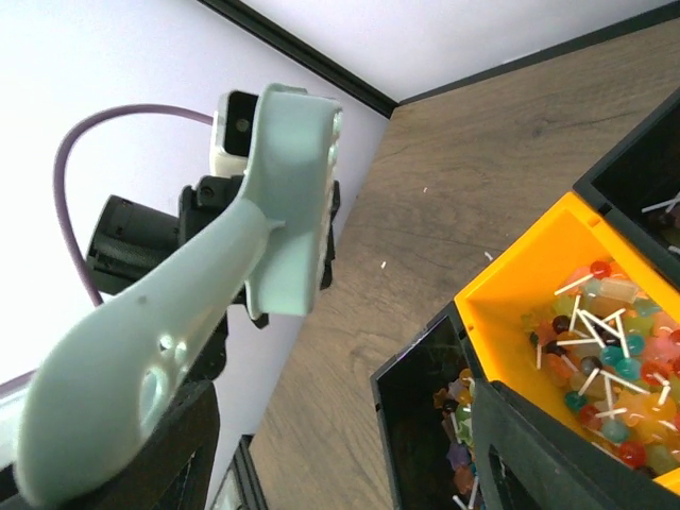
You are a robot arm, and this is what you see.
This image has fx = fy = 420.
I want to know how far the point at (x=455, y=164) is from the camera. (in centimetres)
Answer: 55.1 centimetres.
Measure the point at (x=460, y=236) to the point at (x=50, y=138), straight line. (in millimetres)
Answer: Close to 634 millimetres.
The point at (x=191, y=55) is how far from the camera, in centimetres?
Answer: About 70.4 centimetres from the camera.
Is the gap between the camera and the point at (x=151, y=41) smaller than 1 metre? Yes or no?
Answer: Yes
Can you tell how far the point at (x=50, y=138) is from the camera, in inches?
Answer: 25.2 inches, roughly.
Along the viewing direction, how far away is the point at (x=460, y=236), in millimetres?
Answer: 488 millimetres or so.
